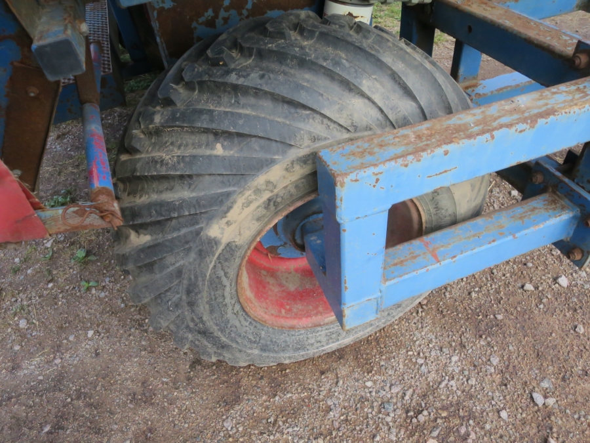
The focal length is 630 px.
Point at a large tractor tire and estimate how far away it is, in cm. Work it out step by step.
Location: (263, 174)
Opposite edges: (168, 327), (365, 25)
Size in the image = sqrt((365 - 168)**2 + (327 - 25)**2) = 361 px
Physical size ~ 102.8 cm
Depth = focal length * physical size / size in the image = 630 * 102.8 / 361 = 179.4 cm
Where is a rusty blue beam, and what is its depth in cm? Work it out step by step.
Location: (475, 245)
Opposite edges: (385, 280), (575, 207)
Size in the image = sqrt((575 - 385)**2 + (280 - 207)**2) = 204 px
Physical size ~ 61.3 cm
Depth = focal length * physical size / size in the image = 630 * 61.3 / 204 = 189.3 cm
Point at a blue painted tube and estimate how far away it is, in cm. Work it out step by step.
Location: (96, 155)
Opposite edges: (88, 103), (103, 200)
Size in the image = sqrt((103 - 88)**2 + (200 - 103)**2) = 98 px
Physical size ~ 28.9 cm
Depth = focal length * physical size / size in the image = 630 * 28.9 / 98 = 185.8 cm
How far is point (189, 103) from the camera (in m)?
1.756
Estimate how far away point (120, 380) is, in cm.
237.2
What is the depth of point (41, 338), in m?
2.557
